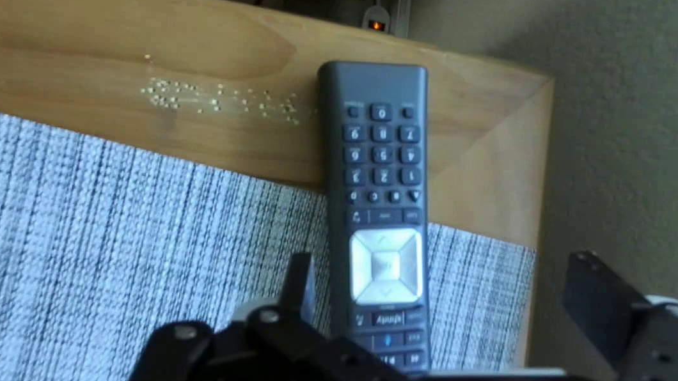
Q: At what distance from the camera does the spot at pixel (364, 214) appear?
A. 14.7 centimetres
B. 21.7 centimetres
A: B
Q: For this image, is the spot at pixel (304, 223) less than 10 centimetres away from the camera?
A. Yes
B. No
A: B
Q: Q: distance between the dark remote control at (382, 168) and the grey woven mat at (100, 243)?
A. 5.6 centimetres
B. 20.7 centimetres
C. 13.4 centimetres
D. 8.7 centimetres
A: C
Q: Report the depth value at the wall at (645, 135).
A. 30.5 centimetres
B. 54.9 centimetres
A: A
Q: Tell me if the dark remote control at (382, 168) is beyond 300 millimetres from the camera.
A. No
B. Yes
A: A
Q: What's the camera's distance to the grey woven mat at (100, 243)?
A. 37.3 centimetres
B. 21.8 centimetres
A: B
